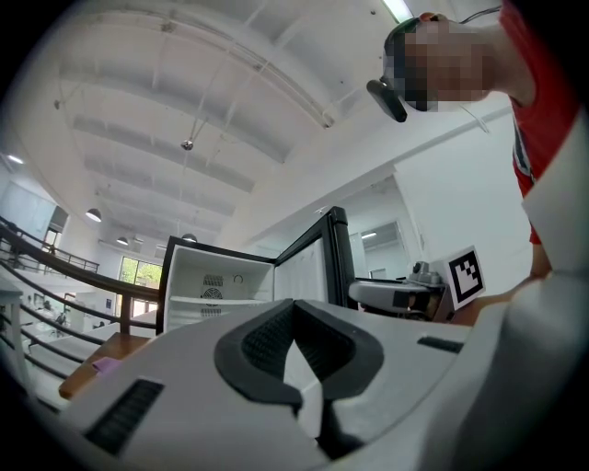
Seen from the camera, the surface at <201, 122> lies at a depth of 6 feet.
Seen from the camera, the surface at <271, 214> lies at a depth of 9 feet.
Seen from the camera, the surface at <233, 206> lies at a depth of 15 feet.
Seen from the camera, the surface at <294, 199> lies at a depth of 7 feet.
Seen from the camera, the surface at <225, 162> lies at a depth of 10 feet.
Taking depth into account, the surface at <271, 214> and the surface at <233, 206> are 9 feet apart.
